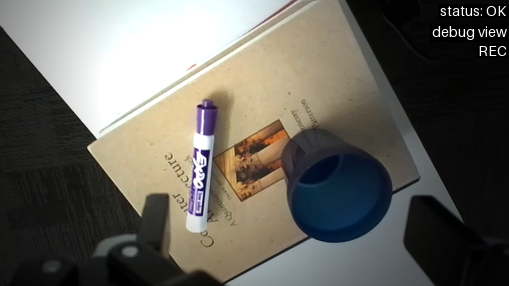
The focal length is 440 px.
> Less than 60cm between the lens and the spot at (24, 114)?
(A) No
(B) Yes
A
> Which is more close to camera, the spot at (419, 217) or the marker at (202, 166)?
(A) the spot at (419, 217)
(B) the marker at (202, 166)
A
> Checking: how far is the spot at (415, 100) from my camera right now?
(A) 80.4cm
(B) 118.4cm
B
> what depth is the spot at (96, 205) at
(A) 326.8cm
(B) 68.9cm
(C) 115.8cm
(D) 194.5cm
C
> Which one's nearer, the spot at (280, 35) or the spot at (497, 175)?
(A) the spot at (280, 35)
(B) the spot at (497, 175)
A
